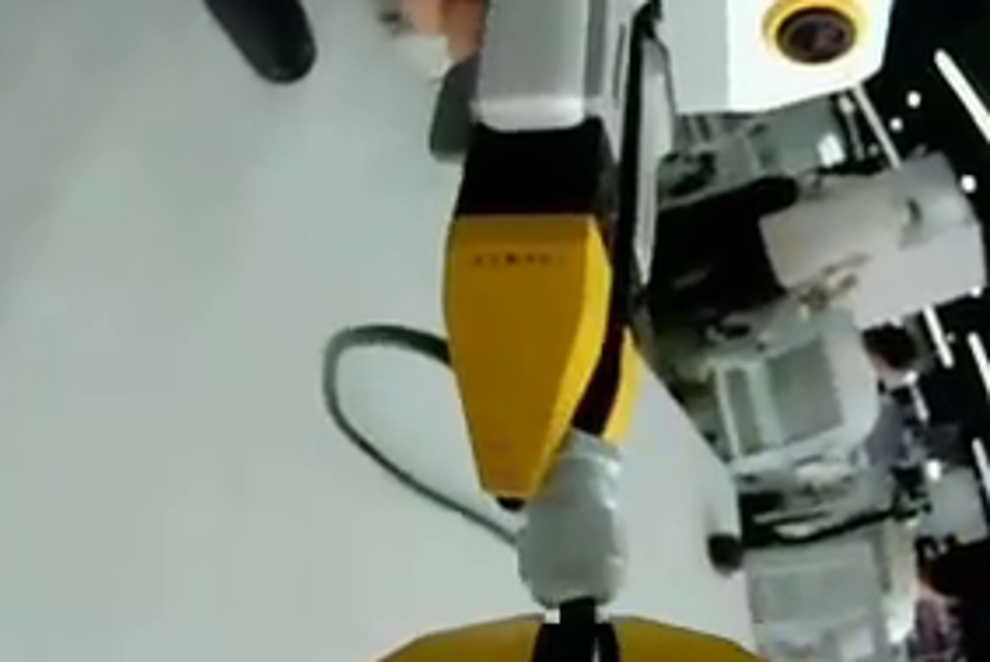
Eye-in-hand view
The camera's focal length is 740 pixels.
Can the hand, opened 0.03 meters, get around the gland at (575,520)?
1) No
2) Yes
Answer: 2
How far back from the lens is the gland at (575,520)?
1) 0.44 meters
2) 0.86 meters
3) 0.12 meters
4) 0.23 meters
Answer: 3
